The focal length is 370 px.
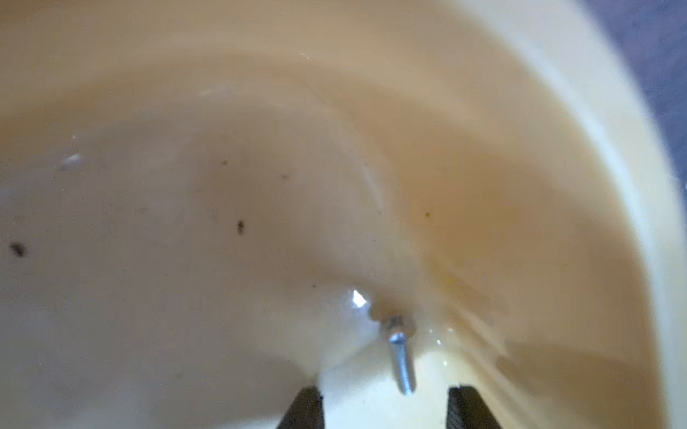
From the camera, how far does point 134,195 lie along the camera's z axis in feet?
0.269

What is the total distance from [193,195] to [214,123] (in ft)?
0.051

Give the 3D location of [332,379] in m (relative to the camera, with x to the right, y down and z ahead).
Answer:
(-0.002, 0.042, 0.103)

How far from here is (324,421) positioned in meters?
0.106

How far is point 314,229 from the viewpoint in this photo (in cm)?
9.2

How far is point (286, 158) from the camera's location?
0.281 ft

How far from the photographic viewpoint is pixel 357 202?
0.092 meters

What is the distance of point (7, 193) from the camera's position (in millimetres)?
77

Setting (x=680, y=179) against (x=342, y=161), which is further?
(x=680, y=179)

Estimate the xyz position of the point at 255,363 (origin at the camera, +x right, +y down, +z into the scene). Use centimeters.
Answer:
(-2.1, 3.5, 9.7)

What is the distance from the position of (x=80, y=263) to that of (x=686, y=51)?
0.168 meters

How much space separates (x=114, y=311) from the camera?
87 mm

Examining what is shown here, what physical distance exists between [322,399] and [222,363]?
1.06 inches

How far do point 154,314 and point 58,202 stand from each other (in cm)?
2.9

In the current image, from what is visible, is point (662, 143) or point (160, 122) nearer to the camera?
point (160, 122)

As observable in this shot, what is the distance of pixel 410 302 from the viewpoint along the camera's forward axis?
10.3cm

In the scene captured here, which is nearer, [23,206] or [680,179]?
[23,206]

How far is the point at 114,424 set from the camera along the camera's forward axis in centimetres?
9.4

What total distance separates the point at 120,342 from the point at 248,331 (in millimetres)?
27

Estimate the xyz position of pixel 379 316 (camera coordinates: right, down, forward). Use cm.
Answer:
(1.0, 2.6, 10.2)
